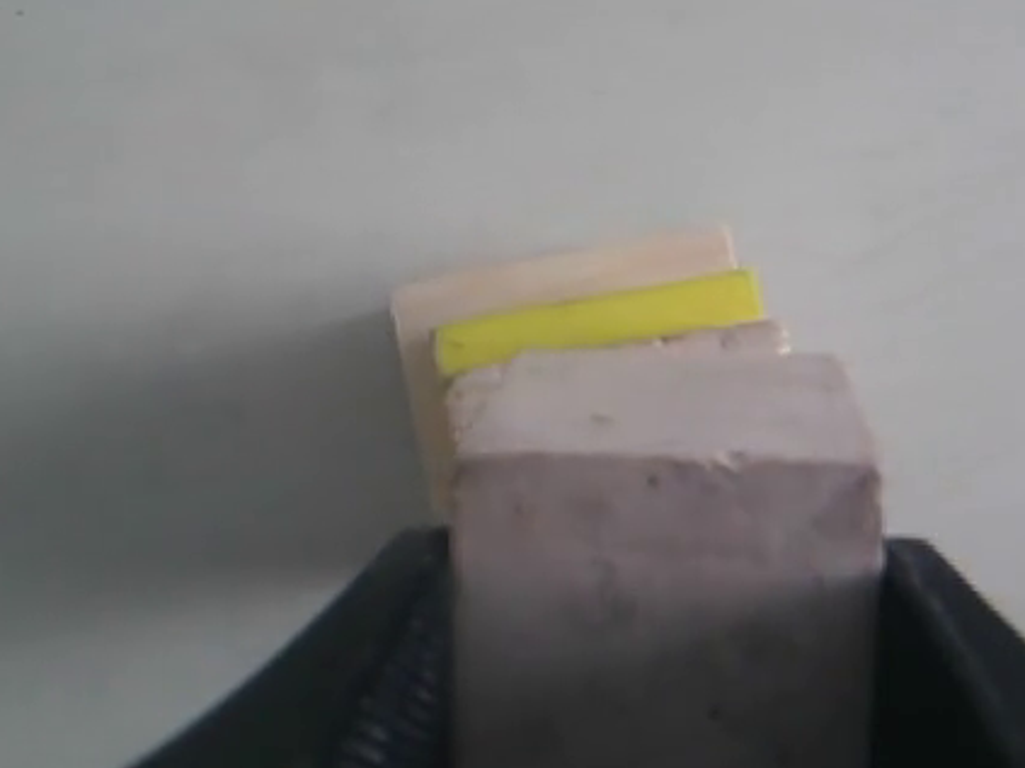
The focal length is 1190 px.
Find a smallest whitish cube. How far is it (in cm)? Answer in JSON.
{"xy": [670, 553], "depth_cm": 10.4}
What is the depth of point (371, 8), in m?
0.352
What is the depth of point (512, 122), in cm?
35.5
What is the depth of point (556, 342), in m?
0.216
